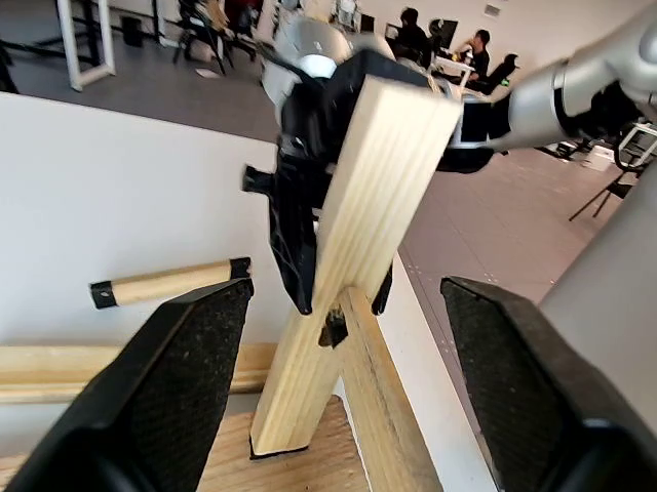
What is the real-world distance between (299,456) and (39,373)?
0.178 meters

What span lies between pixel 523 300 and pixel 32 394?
27.2cm

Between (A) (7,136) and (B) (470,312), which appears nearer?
(B) (470,312)

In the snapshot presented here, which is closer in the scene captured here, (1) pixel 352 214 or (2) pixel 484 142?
(1) pixel 352 214

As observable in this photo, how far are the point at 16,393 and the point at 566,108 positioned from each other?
43.0cm

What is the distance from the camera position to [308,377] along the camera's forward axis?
167mm

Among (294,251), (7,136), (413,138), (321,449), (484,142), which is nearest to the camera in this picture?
(413,138)

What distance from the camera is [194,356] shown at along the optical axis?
0.067m

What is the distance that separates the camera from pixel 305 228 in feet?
0.487

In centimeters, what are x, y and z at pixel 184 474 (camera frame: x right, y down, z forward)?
(-3.1, 4.2, 6.2)

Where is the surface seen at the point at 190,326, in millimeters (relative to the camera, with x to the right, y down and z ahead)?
(-31, 13, 66)

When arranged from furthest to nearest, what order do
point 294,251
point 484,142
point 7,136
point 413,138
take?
point 7,136, point 484,142, point 294,251, point 413,138

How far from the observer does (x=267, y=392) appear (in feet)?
0.595

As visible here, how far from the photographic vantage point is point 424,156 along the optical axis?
0.115 metres

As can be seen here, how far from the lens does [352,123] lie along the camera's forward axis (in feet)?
0.382

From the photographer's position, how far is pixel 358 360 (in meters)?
0.118

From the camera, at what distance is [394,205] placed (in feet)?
0.406

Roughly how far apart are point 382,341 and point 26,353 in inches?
9.75

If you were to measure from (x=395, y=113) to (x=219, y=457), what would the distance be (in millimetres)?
211

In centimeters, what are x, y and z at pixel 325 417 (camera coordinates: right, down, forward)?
(-0.9, 11.0, 22.6)

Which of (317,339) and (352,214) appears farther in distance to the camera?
(317,339)

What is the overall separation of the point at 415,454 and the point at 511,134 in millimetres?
296

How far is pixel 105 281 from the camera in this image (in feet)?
0.875
